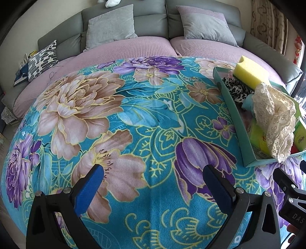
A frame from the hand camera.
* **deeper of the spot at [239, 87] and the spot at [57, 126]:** the spot at [57, 126]
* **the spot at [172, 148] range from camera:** 6.1 inches
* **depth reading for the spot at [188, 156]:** 5.8 inches
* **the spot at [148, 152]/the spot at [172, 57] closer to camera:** the spot at [148, 152]
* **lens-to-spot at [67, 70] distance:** 16.6 inches
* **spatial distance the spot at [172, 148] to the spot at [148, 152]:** 1.3 inches
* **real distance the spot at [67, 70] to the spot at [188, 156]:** 25.7 inches
